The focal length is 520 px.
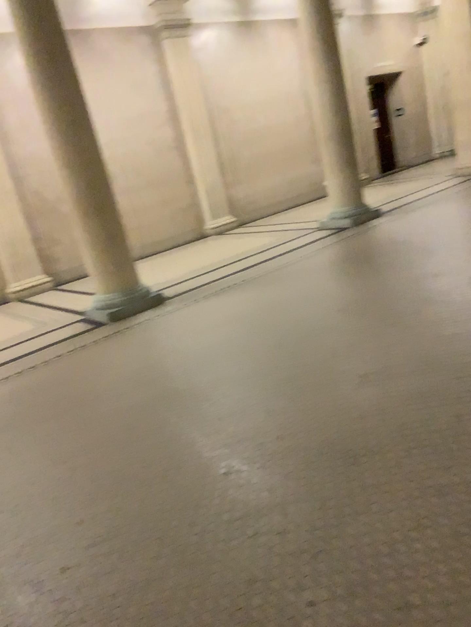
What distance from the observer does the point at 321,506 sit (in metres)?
2.11

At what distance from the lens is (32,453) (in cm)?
315

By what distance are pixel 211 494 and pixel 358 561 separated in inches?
30.0

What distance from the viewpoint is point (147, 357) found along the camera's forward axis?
173 inches

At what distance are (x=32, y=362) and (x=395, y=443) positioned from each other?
365cm

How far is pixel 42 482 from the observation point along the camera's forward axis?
110 inches

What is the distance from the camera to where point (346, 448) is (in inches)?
96.6

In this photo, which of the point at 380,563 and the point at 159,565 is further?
the point at 159,565

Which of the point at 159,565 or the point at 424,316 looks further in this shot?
the point at 424,316

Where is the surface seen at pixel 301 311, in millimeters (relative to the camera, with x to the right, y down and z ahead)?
(587, 38, 4551)

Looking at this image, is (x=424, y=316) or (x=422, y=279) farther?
(x=422, y=279)

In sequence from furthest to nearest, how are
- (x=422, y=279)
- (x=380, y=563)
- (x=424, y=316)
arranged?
(x=422, y=279) > (x=424, y=316) > (x=380, y=563)

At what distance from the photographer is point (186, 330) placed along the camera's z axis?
4832 millimetres

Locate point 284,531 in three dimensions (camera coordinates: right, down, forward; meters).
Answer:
(0.19, 0.87, 2.02)

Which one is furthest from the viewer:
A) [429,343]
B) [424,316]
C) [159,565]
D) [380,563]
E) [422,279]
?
[422,279]

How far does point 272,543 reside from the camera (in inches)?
77.8

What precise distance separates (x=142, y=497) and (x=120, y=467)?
35 cm

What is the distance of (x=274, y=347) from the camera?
3.91 m

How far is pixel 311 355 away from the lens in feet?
11.9

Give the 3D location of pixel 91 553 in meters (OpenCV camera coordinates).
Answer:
(-0.59, 1.02, 2.15)

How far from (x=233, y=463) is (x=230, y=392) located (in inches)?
33.1

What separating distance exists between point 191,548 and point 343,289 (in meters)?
3.24

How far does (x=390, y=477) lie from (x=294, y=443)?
1.81 feet
